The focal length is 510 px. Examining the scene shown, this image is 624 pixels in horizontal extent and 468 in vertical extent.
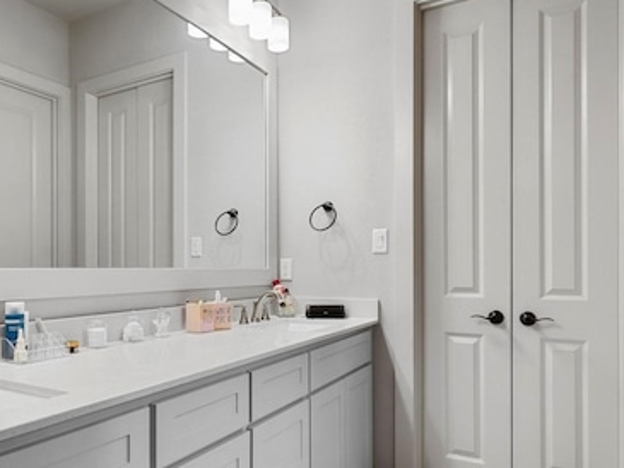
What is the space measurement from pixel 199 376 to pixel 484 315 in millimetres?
1549

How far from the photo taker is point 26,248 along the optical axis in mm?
1392

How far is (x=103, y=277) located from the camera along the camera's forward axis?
163cm

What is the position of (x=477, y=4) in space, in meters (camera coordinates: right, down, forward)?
(0.71, -1.01, 2.41)

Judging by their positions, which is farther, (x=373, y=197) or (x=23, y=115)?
(x=373, y=197)

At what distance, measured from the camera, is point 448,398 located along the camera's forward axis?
93.6 inches

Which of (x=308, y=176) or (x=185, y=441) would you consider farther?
(x=308, y=176)

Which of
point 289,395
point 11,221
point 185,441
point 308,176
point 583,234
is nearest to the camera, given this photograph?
point 185,441

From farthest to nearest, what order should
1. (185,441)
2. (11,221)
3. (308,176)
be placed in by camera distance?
(308,176) → (11,221) → (185,441)

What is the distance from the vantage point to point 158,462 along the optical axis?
3.45 feet

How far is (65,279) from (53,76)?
2.05 feet

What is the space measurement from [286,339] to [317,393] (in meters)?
0.25

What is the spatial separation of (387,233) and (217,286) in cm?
82

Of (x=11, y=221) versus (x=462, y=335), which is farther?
(x=462, y=335)

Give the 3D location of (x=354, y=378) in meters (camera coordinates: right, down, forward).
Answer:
(0.17, 0.61, 2.17)

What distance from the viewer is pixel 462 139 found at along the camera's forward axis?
241cm

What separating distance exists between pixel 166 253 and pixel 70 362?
701 millimetres

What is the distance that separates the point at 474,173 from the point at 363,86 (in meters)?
0.66

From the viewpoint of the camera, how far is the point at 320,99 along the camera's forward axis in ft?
8.58

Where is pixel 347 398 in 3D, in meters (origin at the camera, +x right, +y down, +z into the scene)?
(0.14, 0.67, 2.08)

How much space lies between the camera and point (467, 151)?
7.86 ft

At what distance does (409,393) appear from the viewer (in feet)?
7.69

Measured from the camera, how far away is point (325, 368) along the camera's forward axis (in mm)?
1886
